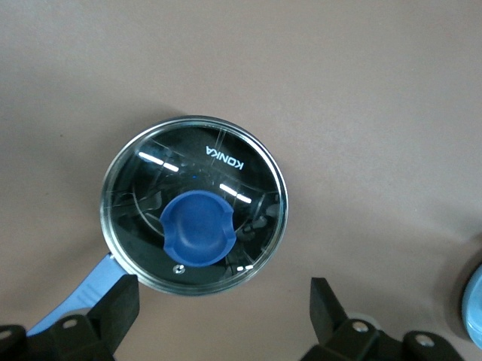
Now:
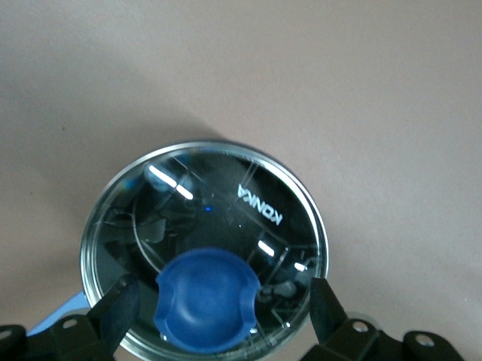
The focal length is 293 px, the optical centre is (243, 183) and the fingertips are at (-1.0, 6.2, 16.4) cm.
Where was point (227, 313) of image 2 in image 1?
[214, 235]
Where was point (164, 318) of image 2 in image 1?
[171, 247]
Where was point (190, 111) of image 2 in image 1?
[160, 100]
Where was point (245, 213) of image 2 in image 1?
[223, 174]
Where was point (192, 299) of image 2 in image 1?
[188, 230]
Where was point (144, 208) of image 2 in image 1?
[142, 187]
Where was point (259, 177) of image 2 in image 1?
[227, 142]
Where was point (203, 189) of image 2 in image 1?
[185, 161]
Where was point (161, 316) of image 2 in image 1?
[169, 246]
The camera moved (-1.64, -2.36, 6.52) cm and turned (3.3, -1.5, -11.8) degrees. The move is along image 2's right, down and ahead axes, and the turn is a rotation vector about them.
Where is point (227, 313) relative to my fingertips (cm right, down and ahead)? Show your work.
In image 1: (214, 235)
Lens distortion: small
Corrected for the turn = (214, 235) rotated by (-3.3, 1.5, 11.8) degrees = (210, 246)
Shift in y = 246 - 313 = -67 px
Pixels from centre = 246 - 183 = 63 px
Depth = (focal length · move down - pixels from centre · move ahead) / shift = (293 · (-2.36) - 63 · 6.52) / (-67) = (-691.48 - 410.76) / (-67) = -1102.24 / (-67) = 16.5 cm
Right of the camera = (x - centre x) · depth / focal length = (227 - 243) · 16.5 / 293 = -0.9 cm
Down from the camera = (y - centre y) · depth / focal length = (313 - 183) · 16.5 / 293 = 7.3 cm
From the fingertips = (right, down, depth) - fingertips = (-0.9, 7.3, 16.5) - (-1.0, 6.2, 16.4) = (0.1, 1.1, 0.1) cm
Would closing now pinch that exact spot? maybe
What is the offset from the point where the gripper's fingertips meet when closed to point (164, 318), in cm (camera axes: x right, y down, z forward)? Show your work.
In image 1: (171, 247)
Lens distortion: small
Corrected for the turn = (171, 247) rotated by (-3.3, 1.5, 11.8) degrees = (165, 249)
Shift in y = 249 - 318 = -69 px
Pixels from centre = 249 - 183 = 66 px
Depth = (focal length · move down - pixels from centre · move ahead) / shift = (293 · (-2.36) - 66 · 6.52) / (-69) = (-691.48 - 430.32) / (-69) = -1121.8 / (-69) = 16.3 cm
Right of the camera = (x - centre x) · depth / focal length = (164 - 243) · 16.3 / 293 = -4.4 cm
Down from the camera = (y - centre y) · depth / focal length = (318 - 183) · 16.3 / 293 = 7.5 cm
From the fingertips = (right, down, depth) - fingertips = (-4.4, 7.5, 16.3) - (-1.0, 6.2, 16.4) = (-3.4, 1.3, -0.1) cm
Would closing now pinch that exact spot? maybe
